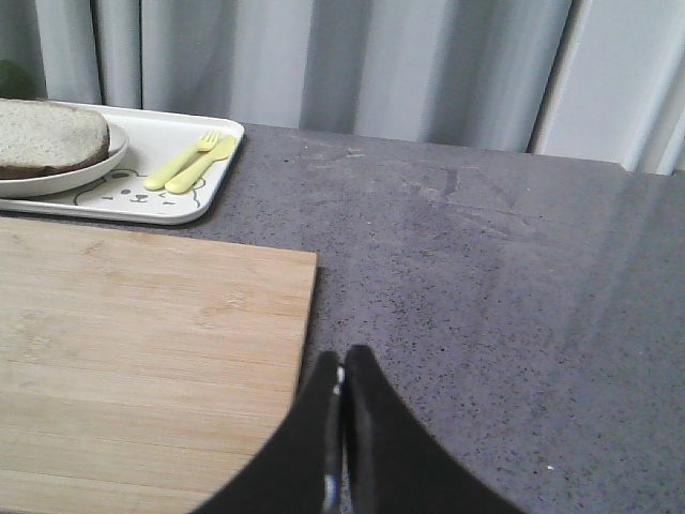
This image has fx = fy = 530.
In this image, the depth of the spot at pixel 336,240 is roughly 49.1 cm.
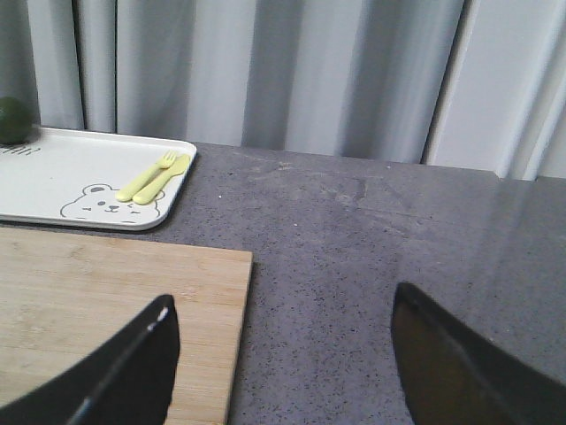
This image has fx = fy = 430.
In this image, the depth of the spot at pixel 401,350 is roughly 10.7 cm.
